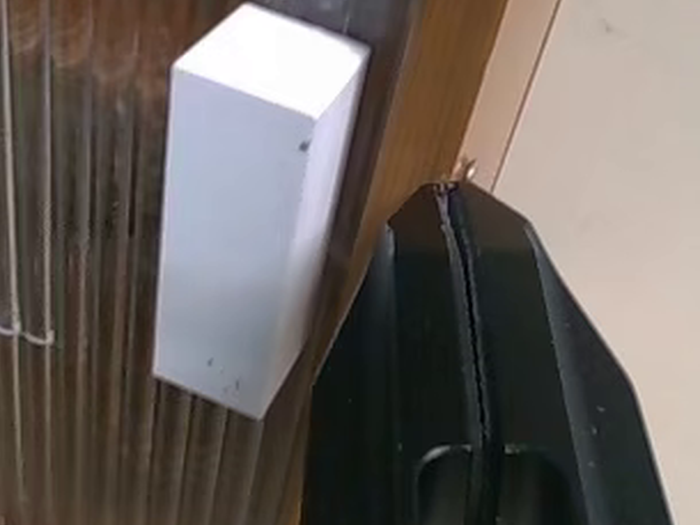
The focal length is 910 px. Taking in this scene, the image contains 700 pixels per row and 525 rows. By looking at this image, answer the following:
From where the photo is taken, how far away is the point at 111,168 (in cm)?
12.1

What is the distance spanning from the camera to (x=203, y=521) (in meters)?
0.17

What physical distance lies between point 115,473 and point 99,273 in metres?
0.05

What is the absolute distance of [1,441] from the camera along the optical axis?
6.95 inches

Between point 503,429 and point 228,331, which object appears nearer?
point 503,429

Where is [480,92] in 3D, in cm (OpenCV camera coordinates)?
(1.4, -1.8, 9.7)

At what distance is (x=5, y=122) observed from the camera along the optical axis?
123 mm

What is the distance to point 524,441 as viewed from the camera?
0.07 metres

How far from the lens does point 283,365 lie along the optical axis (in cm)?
11.9

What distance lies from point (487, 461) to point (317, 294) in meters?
0.05

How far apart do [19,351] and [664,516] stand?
11.7 centimetres

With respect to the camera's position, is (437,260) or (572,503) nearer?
(572,503)

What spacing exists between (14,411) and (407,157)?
0.329ft

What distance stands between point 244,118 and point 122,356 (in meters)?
0.07

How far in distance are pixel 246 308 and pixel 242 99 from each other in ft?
0.10

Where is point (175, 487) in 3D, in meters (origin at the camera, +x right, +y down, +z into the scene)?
(-0.030, 0.039, 0.162)

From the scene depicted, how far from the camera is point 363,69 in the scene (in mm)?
97

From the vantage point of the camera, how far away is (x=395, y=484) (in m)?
0.07

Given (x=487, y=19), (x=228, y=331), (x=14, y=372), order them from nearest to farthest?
(x=487, y=19) < (x=228, y=331) < (x=14, y=372)

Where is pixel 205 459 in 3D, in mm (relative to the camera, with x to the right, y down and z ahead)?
(-23, 32, 153)

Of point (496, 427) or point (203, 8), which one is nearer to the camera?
point (496, 427)

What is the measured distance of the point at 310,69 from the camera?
93mm

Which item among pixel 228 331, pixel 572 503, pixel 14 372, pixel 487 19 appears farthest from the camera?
pixel 14 372
